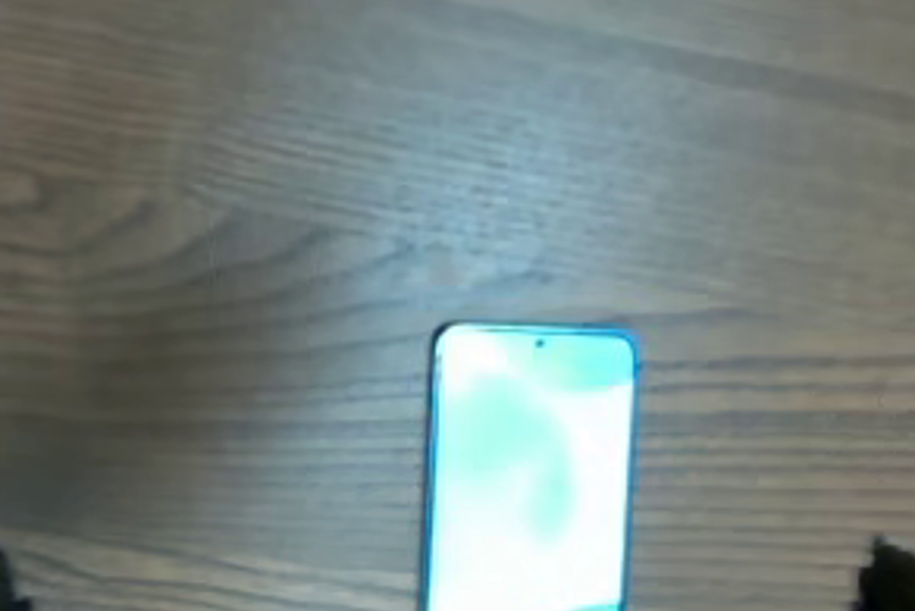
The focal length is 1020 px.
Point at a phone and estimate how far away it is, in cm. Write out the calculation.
Pixel: (531, 515)
Edge pixels: (423, 562), (632, 570)
Apparent span = sqrt((632 - 423)^2 + (570 - 562)^2) = 209 px
Physical span: about 7.8 cm
Depth = focal length * physical span / apparent span = 1020 * 7.8 / 209 = 38.1 cm
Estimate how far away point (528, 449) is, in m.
0.368
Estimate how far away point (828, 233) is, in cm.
39.1
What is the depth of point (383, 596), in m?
0.371
